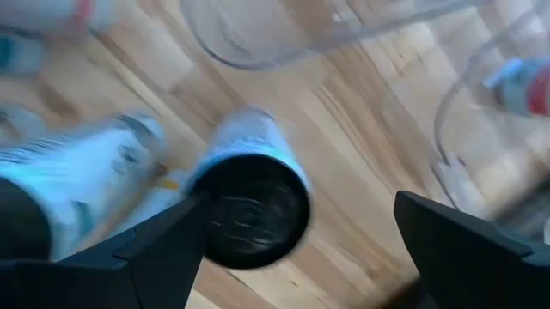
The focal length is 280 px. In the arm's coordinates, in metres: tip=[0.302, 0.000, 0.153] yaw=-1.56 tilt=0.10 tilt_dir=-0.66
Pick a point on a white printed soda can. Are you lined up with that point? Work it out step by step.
White printed soda can: at (249, 172)
Going straight down, the gripper lands at: (305, 197)
Error right in the image ≈ -0.022 m
Error up in the image ≈ 0.011 m
Image right, in the arm's axes = (cos(yaw), sin(yaw)) = (cos(-1.56), sin(-1.56)) = (0.011, -1.000)
Image up, in the arm's axes = (-sin(yaw), cos(yaw)) = (1.000, 0.011)
Move = error right * image right + error up * image up = -0.022 * (0.011, -1.000) + 0.011 * (1.000, 0.011) = (0.011, 0.022) m
Target = tip + move = (0.302, 0.000) + (0.011, 0.022) = (0.313, 0.022) m
Length of the move = sqrt(0.011^2 + 0.022^2) = 0.025 m
Lined up (within 0.02 m)? 0.025 >= 0.02, so no
